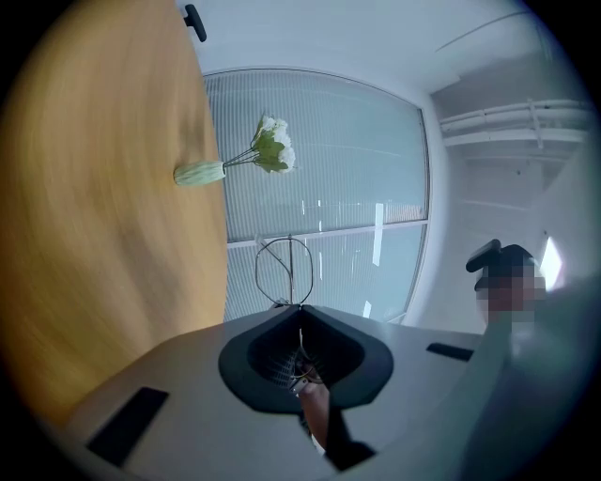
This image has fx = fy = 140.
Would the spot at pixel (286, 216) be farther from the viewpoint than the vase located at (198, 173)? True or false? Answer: true
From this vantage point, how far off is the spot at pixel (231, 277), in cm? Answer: 82.3
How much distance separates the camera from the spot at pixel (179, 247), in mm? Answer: 282
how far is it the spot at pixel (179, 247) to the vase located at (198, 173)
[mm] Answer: 181
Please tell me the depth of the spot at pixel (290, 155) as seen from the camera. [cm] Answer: 28.2
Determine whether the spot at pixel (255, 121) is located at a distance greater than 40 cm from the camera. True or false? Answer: true
